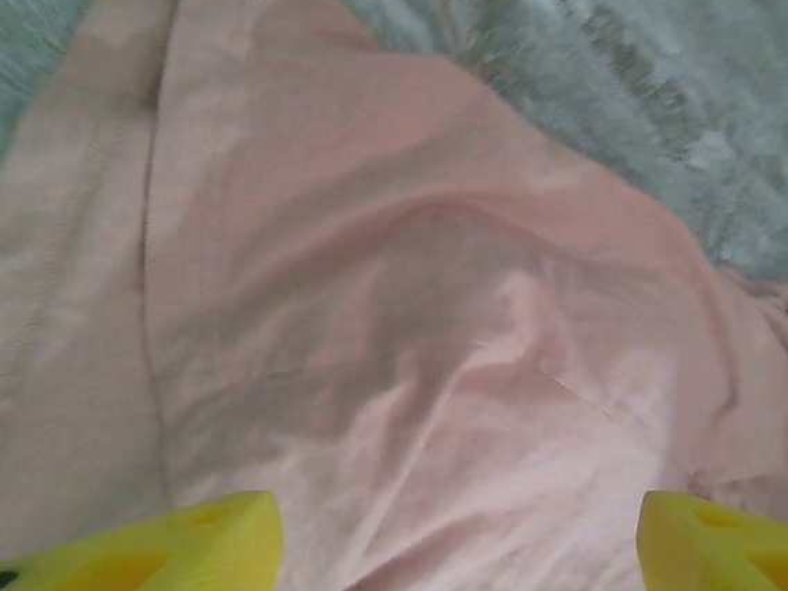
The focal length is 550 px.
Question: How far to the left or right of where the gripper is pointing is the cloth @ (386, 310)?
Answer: left 1.1 inches

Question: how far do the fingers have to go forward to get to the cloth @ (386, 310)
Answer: about 5.0 inches

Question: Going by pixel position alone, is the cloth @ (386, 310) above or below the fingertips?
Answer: above

